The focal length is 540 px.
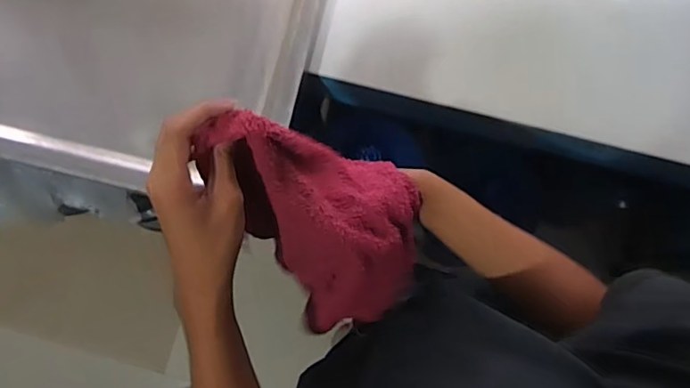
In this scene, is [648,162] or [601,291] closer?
[601,291]

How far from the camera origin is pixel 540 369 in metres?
0.321

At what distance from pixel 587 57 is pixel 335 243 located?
1.829ft

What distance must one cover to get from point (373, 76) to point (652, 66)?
386 mm

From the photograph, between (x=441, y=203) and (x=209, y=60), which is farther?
(x=209, y=60)

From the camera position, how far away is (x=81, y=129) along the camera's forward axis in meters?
0.676

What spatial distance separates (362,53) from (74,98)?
1.247ft

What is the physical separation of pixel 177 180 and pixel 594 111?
0.677 m

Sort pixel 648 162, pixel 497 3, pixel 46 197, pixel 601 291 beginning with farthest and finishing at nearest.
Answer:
pixel 46 197
pixel 497 3
pixel 648 162
pixel 601 291

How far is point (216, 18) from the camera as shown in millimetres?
701

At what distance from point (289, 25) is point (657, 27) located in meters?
0.502

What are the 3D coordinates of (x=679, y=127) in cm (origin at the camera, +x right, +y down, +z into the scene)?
(45.7, -9.1, 73.3)

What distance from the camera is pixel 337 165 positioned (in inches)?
19.70

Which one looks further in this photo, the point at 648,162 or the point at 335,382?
the point at 648,162

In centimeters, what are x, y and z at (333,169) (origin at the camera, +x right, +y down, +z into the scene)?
(-1.0, -2.3, 49.4)

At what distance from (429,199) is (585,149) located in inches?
12.22

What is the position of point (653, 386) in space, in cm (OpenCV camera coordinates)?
(15.0, 9.4, 26.1)

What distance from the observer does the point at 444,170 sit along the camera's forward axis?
1138 mm

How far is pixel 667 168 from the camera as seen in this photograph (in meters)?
0.734

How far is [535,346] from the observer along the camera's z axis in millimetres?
350

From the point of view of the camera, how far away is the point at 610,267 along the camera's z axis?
138.8 centimetres

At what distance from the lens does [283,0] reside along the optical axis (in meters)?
0.688

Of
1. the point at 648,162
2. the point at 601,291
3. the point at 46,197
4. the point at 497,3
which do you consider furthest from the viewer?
the point at 46,197
